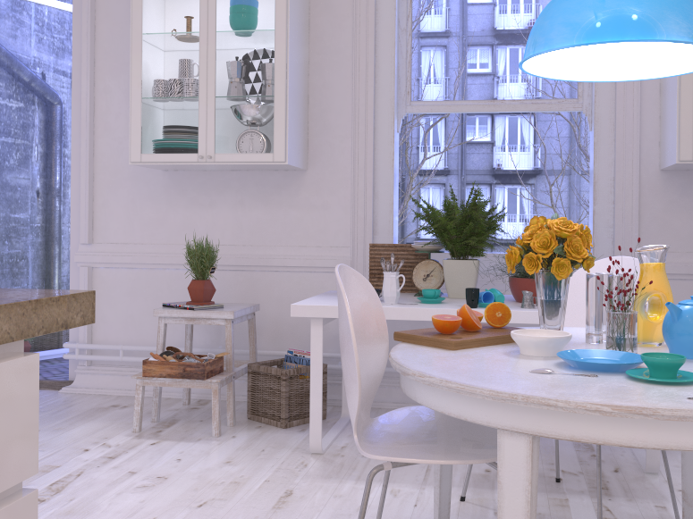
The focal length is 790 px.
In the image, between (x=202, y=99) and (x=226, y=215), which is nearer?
(x=202, y=99)

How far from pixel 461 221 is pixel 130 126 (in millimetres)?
1738

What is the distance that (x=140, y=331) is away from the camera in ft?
14.6

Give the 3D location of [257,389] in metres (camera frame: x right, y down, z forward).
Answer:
(-0.42, 0.62, 3.84)

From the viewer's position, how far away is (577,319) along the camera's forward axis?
111 inches

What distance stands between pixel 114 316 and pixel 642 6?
3.36 meters

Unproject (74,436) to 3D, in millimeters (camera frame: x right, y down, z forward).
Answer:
(-1192, 776, 3560)

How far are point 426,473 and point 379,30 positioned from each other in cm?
232

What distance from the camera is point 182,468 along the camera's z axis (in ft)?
10.2

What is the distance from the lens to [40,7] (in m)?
5.28

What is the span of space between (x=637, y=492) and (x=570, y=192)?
185 inches

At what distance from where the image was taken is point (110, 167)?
4442mm

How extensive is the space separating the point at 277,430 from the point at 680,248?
214 centimetres

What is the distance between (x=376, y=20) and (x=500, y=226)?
4.61ft

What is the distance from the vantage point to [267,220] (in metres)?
4.27

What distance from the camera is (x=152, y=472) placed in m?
3.04

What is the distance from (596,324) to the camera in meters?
2.09

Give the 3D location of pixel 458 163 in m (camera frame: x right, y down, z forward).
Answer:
(1.05, -0.90, 7.36)

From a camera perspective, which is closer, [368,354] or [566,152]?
[368,354]

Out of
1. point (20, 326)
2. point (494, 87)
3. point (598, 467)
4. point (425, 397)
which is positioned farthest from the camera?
point (494, 87)

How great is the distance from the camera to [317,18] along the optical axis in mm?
4180

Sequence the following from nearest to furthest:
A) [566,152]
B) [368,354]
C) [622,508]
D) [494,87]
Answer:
[368,354], [622,508], [494,87], [566,152]

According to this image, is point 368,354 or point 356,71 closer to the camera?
point 368,354
